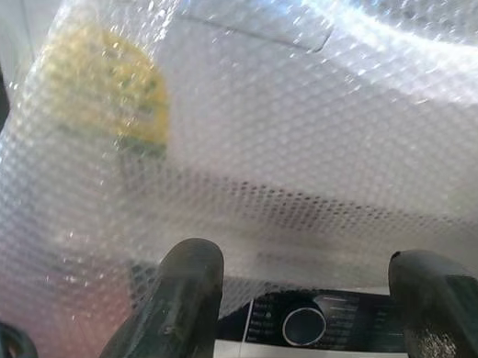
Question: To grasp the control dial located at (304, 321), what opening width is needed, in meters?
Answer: It measures about 0.048 m.

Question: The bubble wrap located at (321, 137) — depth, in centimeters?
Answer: Its depth is about 25.6 cm.

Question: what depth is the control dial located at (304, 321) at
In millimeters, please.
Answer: Roughly 407 mm from the viewpoint.

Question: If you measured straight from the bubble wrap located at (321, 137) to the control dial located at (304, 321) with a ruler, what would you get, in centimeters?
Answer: Estimated: 22.6 cm.

